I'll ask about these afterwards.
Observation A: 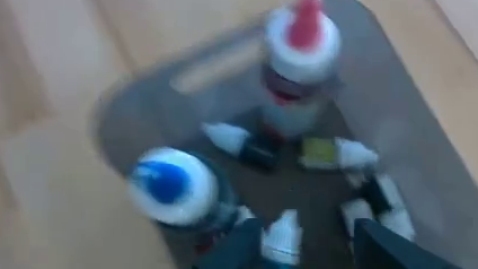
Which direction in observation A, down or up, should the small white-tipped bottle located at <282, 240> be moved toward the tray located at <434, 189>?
Up
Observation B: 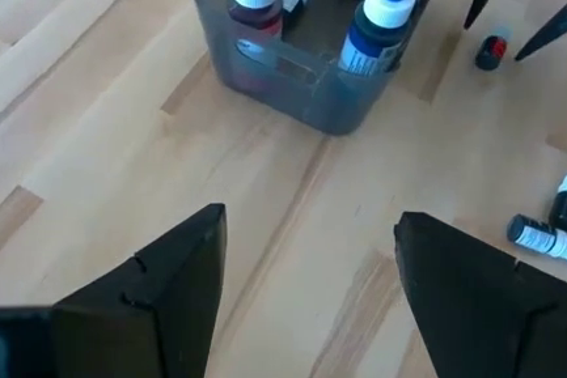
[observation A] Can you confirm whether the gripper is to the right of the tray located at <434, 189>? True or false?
False
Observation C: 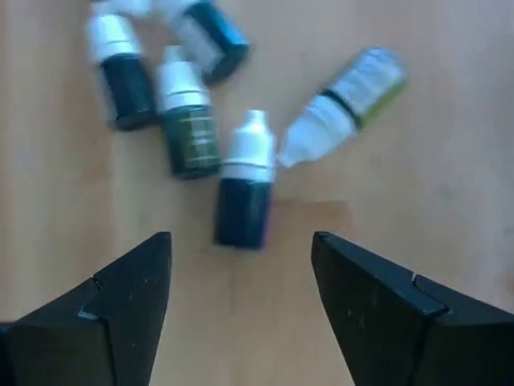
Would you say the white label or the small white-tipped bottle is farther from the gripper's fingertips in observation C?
The white label
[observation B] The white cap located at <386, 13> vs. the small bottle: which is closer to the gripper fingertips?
The white cap
